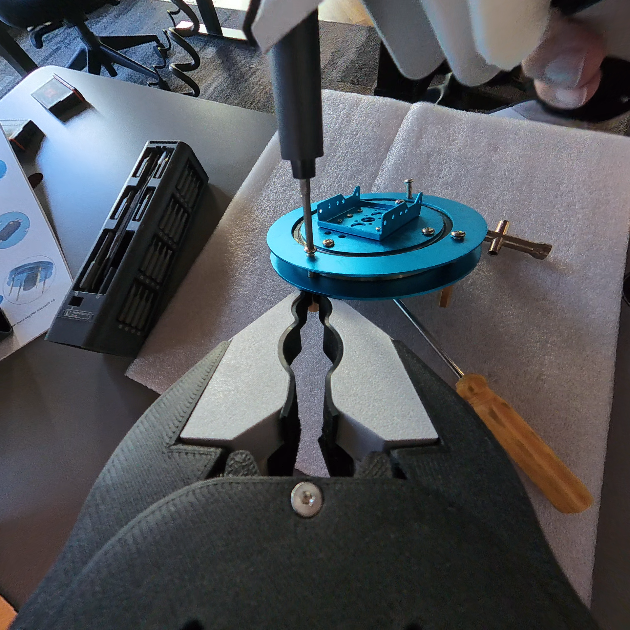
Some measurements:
Camera distance of the rim screw seen at column 309, row 251?
[1] 12.3cm [2] 20.3cm
1
Which lies at a shorter distance from the camera: pixel column 273, row 245 or the white foam sheet seen at column 511, row 191?
[1] the white foam sheet seen at column 511, row 191 [2] pixel column 273, row 245
2
If I drew a straight line from the bit case seen at column 133, row 248 to the blue turntable assembly seen at column 376, row 250, how long would it be?
[1] 23.6cm [2] 16.2cm
2
Distance of the blue turntable assembly seen at column 376, row 250 from the lens?
[1] 18.4cm [2] 27.8cm [3] 12.2cm [4] 41.9cm
3
From the viewpoint of this shot, is the amber-handled screwdriver seen at column 521, row 443 under 5cm away?
[1] Yes [2] No
2
Quick one: depth of pixel column 510, row 441?
[1] 13.3cm [2] 24.3cm
1
Would pixel column 200, row 376 be farther from the viewpoint than the bit case seen at column 133, row 248?
[1] Yes [2] No
2
Between pixel column 437, row 277 and pixel column 401, row 383, what's closest to the camera?
[1] pixel column 437, row 277 [2] pixel column 401, row 383
2
